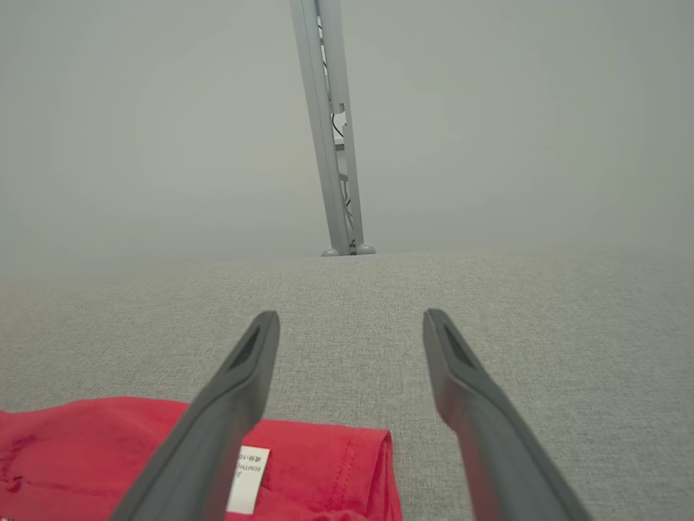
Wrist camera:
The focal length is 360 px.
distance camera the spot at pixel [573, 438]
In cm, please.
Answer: Roughly 18.5 cm.
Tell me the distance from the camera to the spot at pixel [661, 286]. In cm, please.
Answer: Depth: 30.1 cm.
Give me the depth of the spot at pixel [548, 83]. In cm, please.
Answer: I'd say 56.6 cm.
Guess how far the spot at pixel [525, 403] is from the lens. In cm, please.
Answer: 20.7 cm.
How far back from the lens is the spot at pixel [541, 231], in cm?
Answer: 67.4 cm or so.
